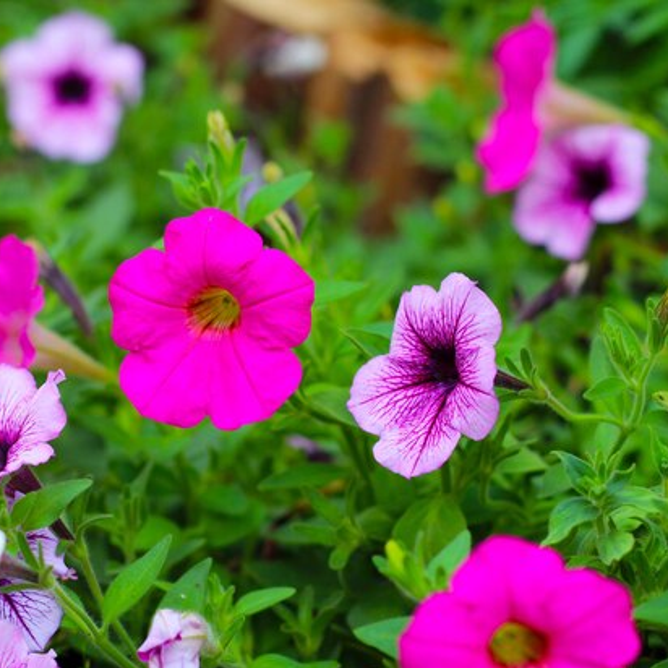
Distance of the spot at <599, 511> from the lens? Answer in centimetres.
52.8 cm
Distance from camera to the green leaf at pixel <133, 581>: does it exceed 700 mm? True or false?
false
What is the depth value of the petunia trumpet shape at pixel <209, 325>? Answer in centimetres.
57.3 cm
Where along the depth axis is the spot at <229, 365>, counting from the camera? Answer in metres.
0.563 m
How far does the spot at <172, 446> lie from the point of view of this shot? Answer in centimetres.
63.9 cm
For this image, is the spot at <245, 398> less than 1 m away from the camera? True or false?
true
